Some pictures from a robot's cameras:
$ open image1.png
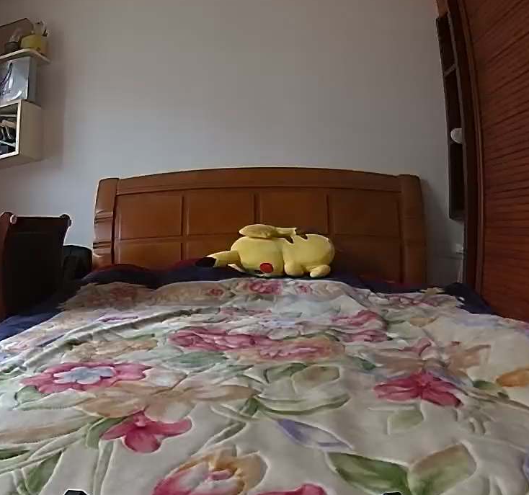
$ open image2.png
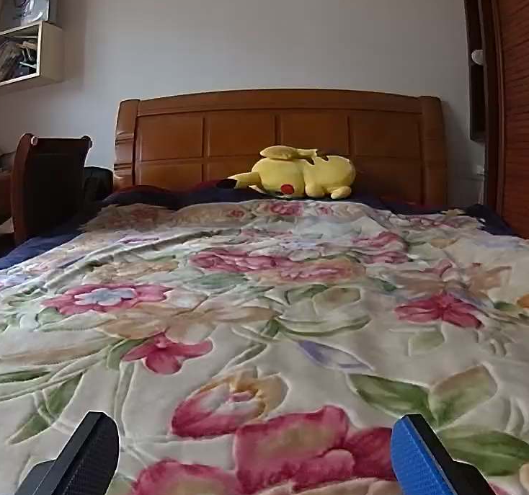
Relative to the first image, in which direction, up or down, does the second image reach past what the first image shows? Down.
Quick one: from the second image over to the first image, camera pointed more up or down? Up.
